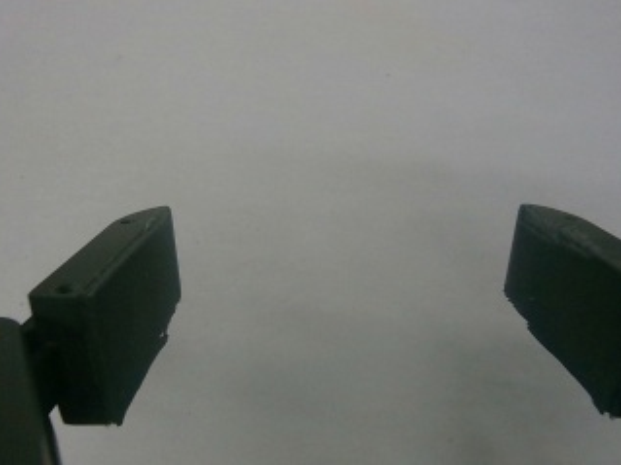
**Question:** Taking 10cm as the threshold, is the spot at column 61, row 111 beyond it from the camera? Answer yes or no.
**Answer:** yes

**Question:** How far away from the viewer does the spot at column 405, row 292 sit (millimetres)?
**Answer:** about 131mm

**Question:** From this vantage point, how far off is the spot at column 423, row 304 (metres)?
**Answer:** about 0.129m

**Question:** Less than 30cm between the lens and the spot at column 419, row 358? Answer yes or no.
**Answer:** yes

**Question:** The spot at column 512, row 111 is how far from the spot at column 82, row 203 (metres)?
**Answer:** about 0.173m

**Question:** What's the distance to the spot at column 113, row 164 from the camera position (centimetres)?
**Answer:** about 16.9cm

